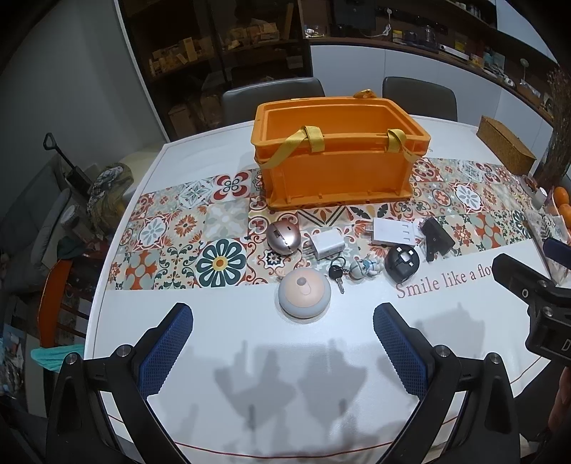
<question>Who's farther from the camera here, point (331, 380) or point (220, 297)?</question>
<answer>point (220, 297)</answer>
<question>Camera-to-point (309, 150) range, in inches?</question>
<answer>12.0</answer>
<question>Looking at this photo, would you say point (396, 129) is nearer to the camera than point (207, 172)?</question>
<answer>yep</answer>
<question>distance from camera to point (135, 150), in inches?</question>
<answer>54.0</answer>
<question>Let me know the depth of point (194, 89). Measure in inches.</question>
<answer>41.2</answer>
<question>how far away is point (207, 172) from point (396, 129)
Measure in inches.</question>
<answer>17.7</answer>
